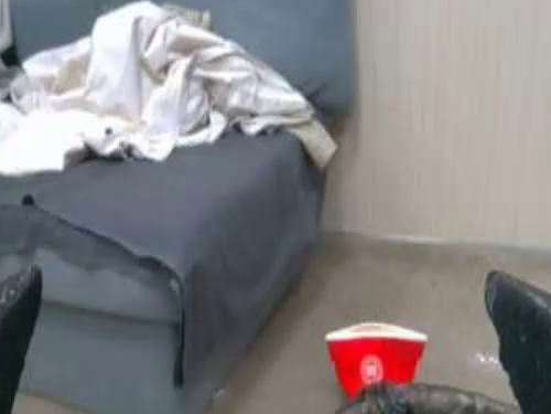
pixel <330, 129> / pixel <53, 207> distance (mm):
766
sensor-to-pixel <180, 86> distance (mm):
1105
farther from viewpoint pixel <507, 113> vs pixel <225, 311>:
pixel <507, 113>
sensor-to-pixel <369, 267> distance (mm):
1321
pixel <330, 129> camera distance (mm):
1404
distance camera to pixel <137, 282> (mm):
756
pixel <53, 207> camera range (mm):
823
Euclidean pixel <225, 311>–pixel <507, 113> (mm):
796
